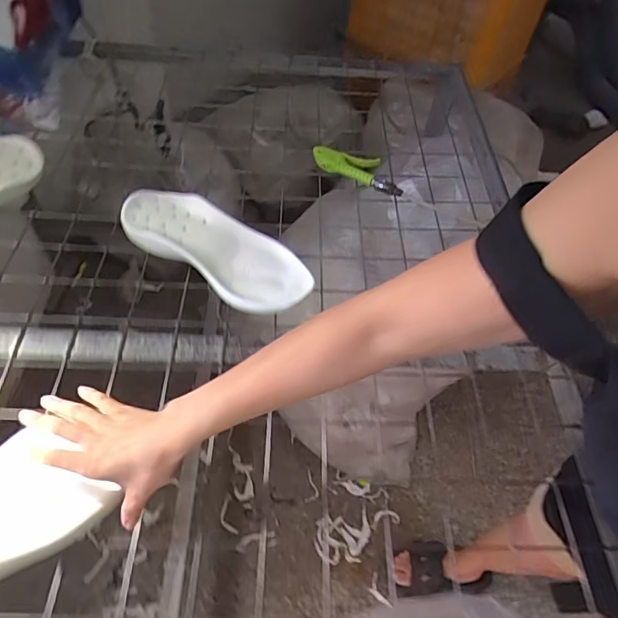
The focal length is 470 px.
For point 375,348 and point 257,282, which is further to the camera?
point 257,282

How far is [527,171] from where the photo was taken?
4.741 ft

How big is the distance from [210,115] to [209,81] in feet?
0.64

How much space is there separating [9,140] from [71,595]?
3.139 ft

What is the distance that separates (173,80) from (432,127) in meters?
0.64

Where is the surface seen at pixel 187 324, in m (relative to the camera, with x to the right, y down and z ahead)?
(-0.162, 0.020, 0.624)

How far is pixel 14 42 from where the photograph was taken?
2.608ft

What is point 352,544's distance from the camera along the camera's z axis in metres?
1.17

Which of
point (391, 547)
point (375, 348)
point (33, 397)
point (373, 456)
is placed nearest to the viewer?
point (375, 348)

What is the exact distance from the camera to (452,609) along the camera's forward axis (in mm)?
441

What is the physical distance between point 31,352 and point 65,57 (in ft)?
2.31

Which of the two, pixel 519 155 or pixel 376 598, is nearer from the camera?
pixel 376 598

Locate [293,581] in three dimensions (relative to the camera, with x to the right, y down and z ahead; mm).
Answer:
(-36, 655, 1125)

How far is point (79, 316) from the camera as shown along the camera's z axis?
0.62 m

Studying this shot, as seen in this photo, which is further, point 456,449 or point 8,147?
point 456,449

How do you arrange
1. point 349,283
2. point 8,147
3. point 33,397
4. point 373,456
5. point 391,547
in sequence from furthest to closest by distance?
point 373,456 > point 391,547 > point 349,283 > point 8,147 > point 33,397

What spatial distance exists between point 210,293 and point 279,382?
0.28 metres

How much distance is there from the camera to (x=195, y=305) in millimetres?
639

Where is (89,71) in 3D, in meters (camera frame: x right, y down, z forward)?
(-0.484, -0.524, 1.031)

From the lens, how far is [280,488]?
1.23 meters

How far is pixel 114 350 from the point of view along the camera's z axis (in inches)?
23.34

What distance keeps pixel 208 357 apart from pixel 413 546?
87.1 centimetres

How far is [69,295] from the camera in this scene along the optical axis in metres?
0.65
